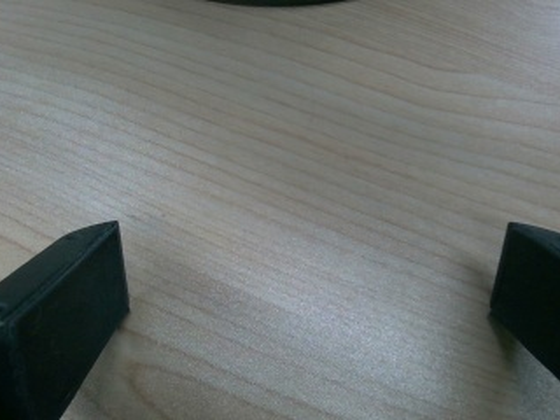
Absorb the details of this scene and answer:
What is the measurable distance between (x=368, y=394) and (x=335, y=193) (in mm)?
56

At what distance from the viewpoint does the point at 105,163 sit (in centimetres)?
12.2

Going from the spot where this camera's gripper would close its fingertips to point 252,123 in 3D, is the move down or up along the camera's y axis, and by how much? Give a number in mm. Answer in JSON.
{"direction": "up", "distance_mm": 36}

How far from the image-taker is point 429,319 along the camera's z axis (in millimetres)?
101

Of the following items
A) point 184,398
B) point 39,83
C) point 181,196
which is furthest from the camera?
point 39,83

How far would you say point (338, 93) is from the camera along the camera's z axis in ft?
0.445

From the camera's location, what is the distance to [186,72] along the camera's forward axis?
140mm

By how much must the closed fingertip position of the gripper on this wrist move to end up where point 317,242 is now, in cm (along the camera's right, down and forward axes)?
(0.4, 0.3, -0.2)

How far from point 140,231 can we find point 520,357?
106 mm

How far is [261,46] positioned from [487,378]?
0.428 feet

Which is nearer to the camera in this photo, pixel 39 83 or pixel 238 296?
pixel 238 296

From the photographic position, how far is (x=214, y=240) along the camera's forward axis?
0.362ft

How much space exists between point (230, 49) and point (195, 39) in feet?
0.050

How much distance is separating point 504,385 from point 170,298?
0.088 meters

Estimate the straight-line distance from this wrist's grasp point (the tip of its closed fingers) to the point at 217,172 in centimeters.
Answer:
3.4

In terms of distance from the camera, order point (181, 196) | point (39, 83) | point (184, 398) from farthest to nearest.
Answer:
point (39, 83) > point (181, 196) > point (184, 398)

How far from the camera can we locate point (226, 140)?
0.126 meters

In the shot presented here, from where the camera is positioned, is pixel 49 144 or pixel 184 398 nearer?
pixel 184 398

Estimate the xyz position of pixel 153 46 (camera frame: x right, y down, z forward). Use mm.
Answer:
(-49, -63, 146)

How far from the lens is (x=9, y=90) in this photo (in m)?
0.135

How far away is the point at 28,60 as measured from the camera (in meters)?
0.142

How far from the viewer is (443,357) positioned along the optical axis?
0.097 m

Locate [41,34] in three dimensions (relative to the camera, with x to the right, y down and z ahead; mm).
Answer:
(-95, -70, 148)

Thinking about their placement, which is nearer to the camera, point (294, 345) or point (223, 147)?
point (294, 345)

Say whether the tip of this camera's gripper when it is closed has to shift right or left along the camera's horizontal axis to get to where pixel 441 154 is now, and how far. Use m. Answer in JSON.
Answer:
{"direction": "right", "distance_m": 0.046}

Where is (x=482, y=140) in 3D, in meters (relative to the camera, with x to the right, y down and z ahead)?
(0.067, -0.023, 0.127)
